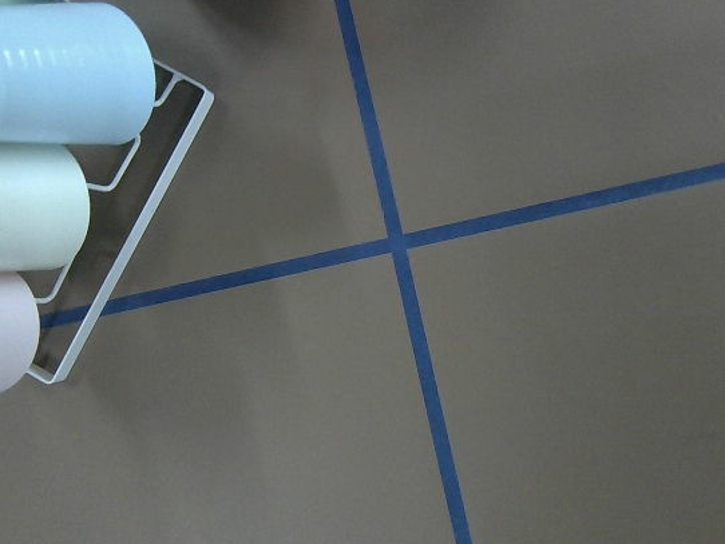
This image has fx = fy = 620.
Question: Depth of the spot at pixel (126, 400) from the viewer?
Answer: Estimated at 0.423m.

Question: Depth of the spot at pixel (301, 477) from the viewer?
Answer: Estimated at 0.406m.

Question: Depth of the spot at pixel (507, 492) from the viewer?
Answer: Estimated at 0.388m.

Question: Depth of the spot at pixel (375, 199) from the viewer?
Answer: Estimated at 0.403m.

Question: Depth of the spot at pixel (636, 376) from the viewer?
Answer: Estimated at 0.379m.

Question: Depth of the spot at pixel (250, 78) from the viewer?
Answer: Estimated at 0.417m.

